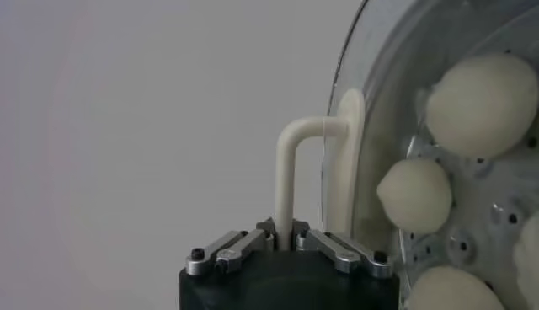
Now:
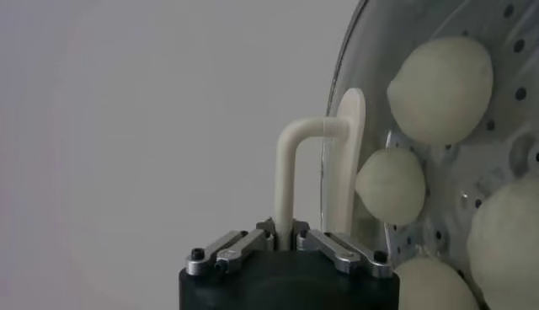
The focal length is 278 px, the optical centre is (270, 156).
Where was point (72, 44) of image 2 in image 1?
[98, 33]
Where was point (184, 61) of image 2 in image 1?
[207, 59]
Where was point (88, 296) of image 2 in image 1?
[90, 287]
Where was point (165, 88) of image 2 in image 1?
[187, 84]
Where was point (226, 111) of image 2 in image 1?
[246, 111]
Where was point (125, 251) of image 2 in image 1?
[133, 243]
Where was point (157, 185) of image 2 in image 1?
[170, 180]
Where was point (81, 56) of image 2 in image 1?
[106, 46]
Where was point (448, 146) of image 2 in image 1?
[480, 160]
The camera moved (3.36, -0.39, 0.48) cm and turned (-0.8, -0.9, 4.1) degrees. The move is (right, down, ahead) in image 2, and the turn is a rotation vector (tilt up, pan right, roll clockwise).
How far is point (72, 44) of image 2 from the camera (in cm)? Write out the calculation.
Match in image 1: (98, 33)
Lens distortion: small
With the camera's turn undone = (98, 33) rotated by (0.8, 0.9, -4.1) degrees = (95, 42)
Disparity in x = 95 − 72 = 23 px
Pixels from centre = 95 − 270 = -175 px
Depth = (focal length × move right − pixels from centre × move ahead) ÷ disparity = (278 × 3.36 − (-175) × 0.48) ÷ 23 = (934.08 − (-84)) ÷ 23 = 1018.08 ÷ 23 = 44.3 cm
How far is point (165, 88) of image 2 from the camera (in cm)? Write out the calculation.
Match in image 1: (187, 84)
Lens distortion: small
With the camera's turn undone = (187, 84) rotated by (0.8, 0.9, -4.1) degrees = (186, 86)
Disparity in x = 186 − 165 = 21 px
Pixels from centre = 186 − 270 = -84 px
Depth = (focal length × move right − pixels from centre × move ahead) ÷ disparity = (278 × 3.36 − (-84) × 0.48) ÷ 21 = (934.08 − (-40.32)) ÷ 21 = 974.4 ÷ 21 = 46.4 cm
